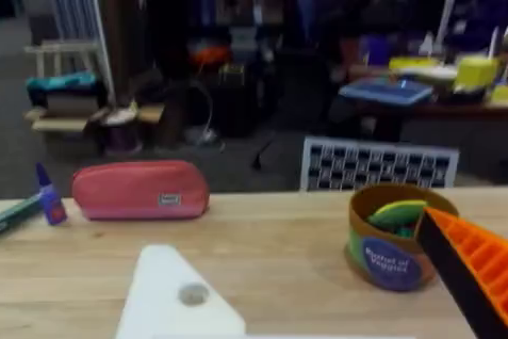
check: width of the pink pouch near x=140, y=190 < 4 centimetres?
no
Which one is less deep in the scene, the orange-brown bucket near x=395, y=247 or the pink pouch near x=140, y=190?
the orange-brown bucket
What is the maximum extent of the pink pouch near x=140, y=190, in centimetres? A rough figure will do. Spell it out.
twenty-four centimetres
Measure the pink pouch near x=140, y=190 to the orange-brown bucket near x=395, y=247, straight line. Use centimetres. A rough figure will do. Spell it out.
forty-two centimetres
